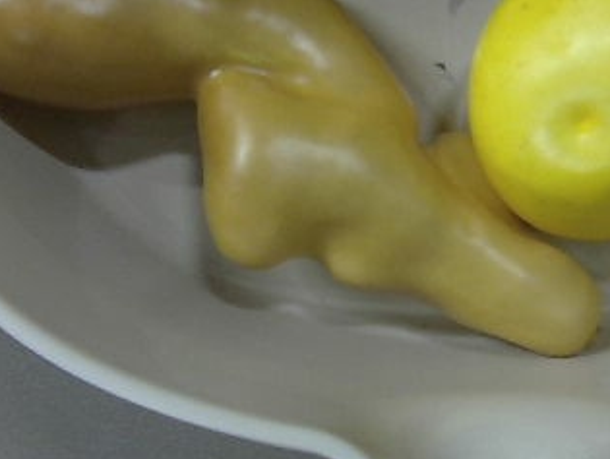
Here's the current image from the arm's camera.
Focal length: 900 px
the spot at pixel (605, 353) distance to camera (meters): 0.16
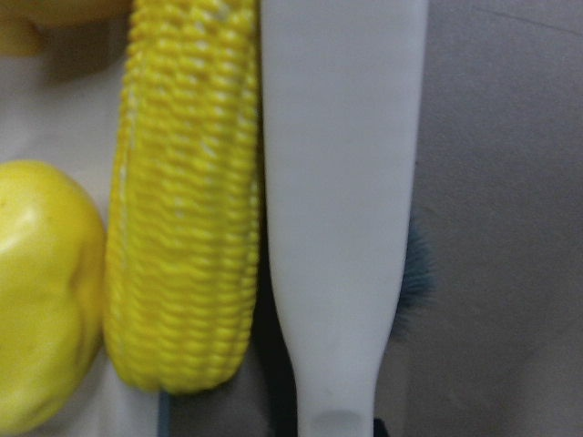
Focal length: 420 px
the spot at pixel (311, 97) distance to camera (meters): 0.10
